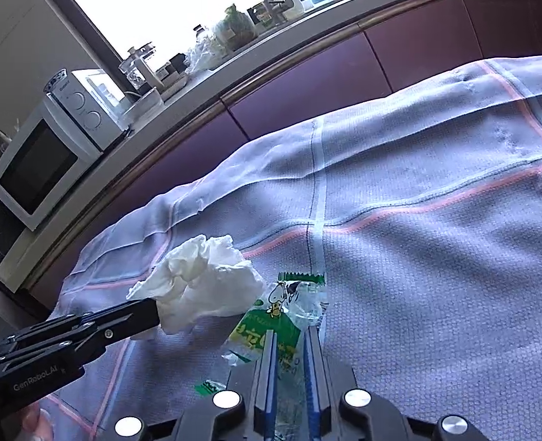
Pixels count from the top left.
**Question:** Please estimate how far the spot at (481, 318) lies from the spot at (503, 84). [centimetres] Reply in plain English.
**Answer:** The direct distance between the spot at (481, 318) and the spot at (503, 84) works out to 19 centimetres.

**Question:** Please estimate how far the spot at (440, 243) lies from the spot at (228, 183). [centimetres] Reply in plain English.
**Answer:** The direct distance between the spot at (440, 243) and the spot at (228, 183) works out to 20 centimetres.

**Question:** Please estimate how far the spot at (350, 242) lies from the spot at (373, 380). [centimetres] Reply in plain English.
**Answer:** The direct distance between the spot at (350, 242) and the spot at (373, 380) works out to 8 centimetres.

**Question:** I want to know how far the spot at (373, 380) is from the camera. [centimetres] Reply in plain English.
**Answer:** The range from the camera to the spot at (373, 380) is 11 centimetres.

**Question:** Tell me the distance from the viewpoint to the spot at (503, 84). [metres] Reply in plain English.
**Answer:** Along the camera's viewing axis, the spot at (503, 84) is 0.17 metres out.

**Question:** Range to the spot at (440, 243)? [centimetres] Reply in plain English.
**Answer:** The depth of the spot at (440, 243) is 13 centimetres.

